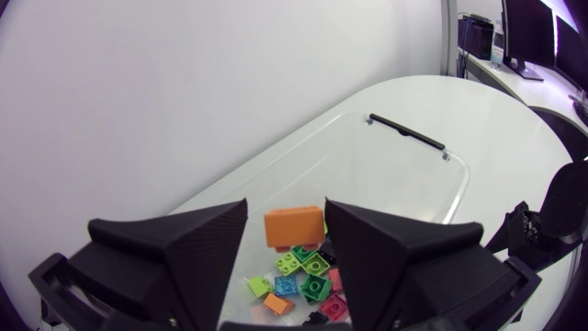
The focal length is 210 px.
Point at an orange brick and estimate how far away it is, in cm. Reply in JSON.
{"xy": [294, 228], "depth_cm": 9.9}
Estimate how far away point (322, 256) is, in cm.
27.6
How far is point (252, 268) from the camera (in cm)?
26.6
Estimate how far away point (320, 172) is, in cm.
27.7
